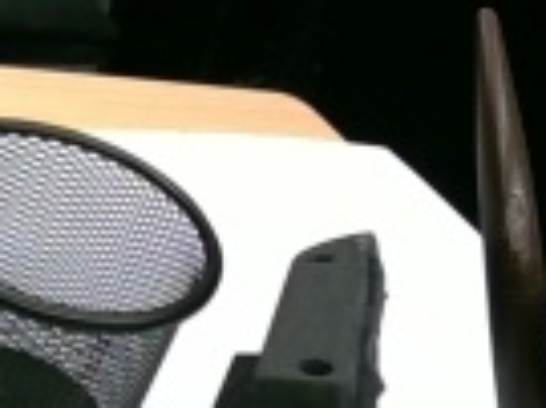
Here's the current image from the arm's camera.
Operator: Depth estimate for the surface at (196, 187), please.
A. 0.26 metres
B. 0.14 metres
C. 0.50 metres
Robot: C.
Operator: Depth estimate for the surface at (301, 30), please.
A. 7.03 metres
B. 3.25 metres
C. 1.51 metres
Robot: C.
Operator: Depth estimate for the surface at (378, 103), please.
A. 1.51 metres
B. 0.92 metres
C. 0.57 metres
Robot: A.
Operator: Depth estimate for the surface at (507, 26), please.
A. 0.66 metres
B. 1.33 metres
C. 0.33 metres
Robot: B.
Operator: Depth estimate for the surface at (70, 405), please.
A. 0.43 metres
B. 0.25 metres
C. 0.14 metres
Robot: B.
Operator: Depth estimate for the surface at (422, 236), please.
A. 0.22 metres
B. 0.57 metres
C. 0.92 metres
D. 0.36 metres
Robot: B.
